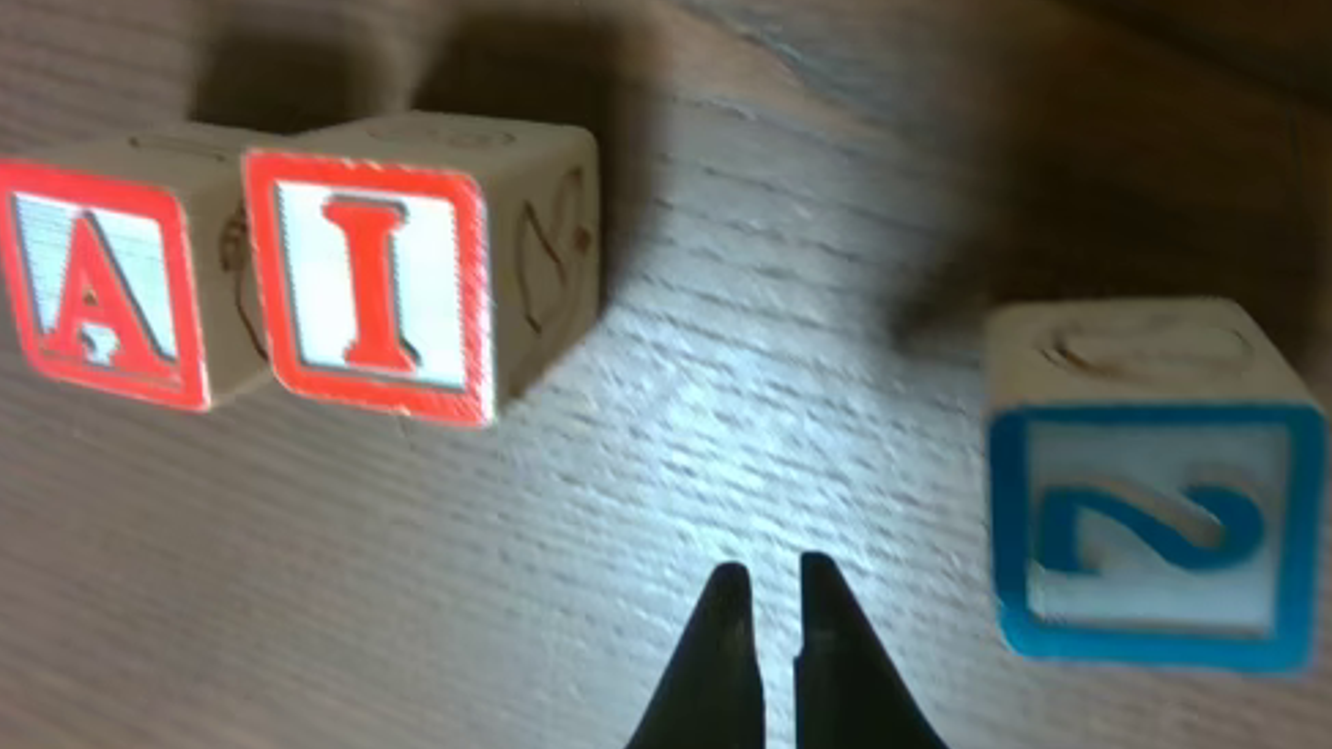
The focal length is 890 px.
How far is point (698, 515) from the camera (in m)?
0.13
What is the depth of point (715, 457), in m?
0.13
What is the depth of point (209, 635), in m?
0.17
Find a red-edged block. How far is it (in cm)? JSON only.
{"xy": [397, 230], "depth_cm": 9.5}
